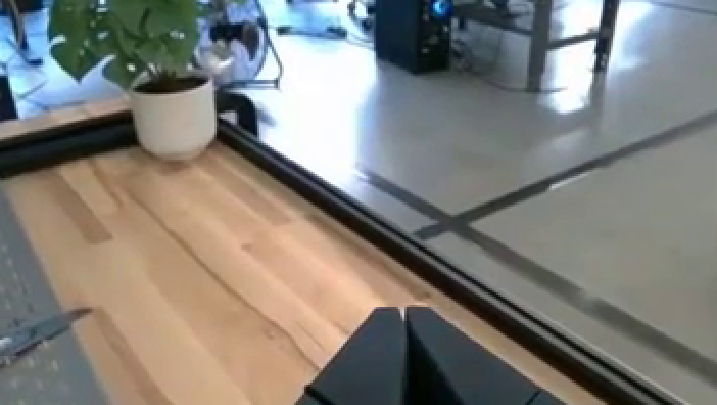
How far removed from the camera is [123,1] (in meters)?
0.644

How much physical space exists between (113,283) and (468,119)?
8.880 ft

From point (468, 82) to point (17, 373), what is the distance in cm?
346.2

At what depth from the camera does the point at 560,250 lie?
2174 mm

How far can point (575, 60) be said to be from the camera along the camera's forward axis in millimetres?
3678

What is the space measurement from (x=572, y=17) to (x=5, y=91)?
9.512ft

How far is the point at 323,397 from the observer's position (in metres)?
0.073

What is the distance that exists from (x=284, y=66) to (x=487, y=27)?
1160mm

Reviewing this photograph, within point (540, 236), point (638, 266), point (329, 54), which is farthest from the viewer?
point (329, 54)

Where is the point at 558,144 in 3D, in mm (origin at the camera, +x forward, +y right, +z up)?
(2889, 861, 248)

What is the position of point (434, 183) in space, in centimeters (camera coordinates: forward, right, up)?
(260.0, 29.2, 7.3)

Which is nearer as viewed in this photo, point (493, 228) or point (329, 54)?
point (493, 228)

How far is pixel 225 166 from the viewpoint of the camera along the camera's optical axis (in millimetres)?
757

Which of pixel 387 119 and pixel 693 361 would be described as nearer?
pixel 693 361

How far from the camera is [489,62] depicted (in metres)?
3.643

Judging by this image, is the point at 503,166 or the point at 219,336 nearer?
the point at 219,336

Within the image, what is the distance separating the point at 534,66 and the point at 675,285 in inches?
65.48

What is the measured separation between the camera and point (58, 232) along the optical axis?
0.634m

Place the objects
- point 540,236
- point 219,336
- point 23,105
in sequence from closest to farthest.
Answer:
point 219,336 < point 540,236 < point 23,105

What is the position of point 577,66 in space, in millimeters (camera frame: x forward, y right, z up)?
(3685, 1195, 740)

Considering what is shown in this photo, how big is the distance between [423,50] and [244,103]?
291.3 centimetres

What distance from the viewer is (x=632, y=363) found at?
5.634ft

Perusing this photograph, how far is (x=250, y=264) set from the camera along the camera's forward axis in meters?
0.581
